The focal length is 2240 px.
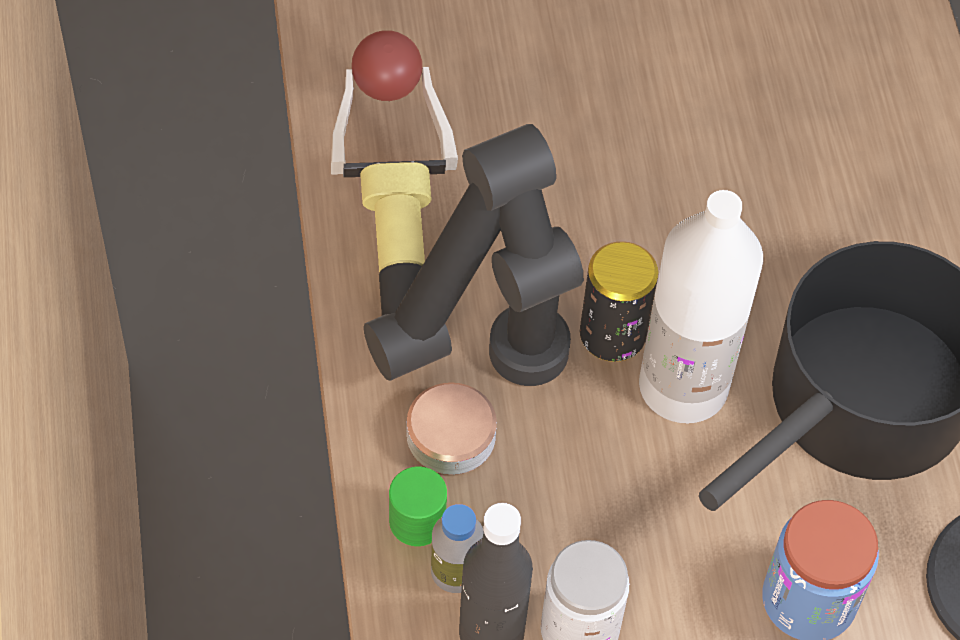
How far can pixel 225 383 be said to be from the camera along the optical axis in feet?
10.551

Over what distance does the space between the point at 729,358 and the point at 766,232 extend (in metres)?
0.246

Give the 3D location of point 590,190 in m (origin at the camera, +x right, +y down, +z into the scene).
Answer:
(0.113, -0.133, 2.295)

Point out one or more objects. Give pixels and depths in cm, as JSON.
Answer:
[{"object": "cylinder", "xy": [416, 504], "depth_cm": 203.5}, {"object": "can", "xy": [618, 301], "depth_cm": 209.1}]

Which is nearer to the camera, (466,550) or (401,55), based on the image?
(466,550)

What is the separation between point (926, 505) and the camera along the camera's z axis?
2.121 metres

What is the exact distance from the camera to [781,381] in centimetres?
213.1

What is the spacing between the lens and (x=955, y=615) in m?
2.044

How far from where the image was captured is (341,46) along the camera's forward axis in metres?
2.380

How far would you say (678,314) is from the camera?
200.3cm

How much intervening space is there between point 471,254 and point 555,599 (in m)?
0.329

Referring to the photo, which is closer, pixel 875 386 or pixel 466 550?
pixel 466 550

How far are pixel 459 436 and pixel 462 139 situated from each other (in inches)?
14.53

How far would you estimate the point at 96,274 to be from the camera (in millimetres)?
2743

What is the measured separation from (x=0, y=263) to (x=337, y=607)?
143.9 centimetres

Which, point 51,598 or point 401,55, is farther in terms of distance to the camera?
point 401,55

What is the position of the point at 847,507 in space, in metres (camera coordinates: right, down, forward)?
(0.324, 0.165, 1.976)

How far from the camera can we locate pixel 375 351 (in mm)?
2132
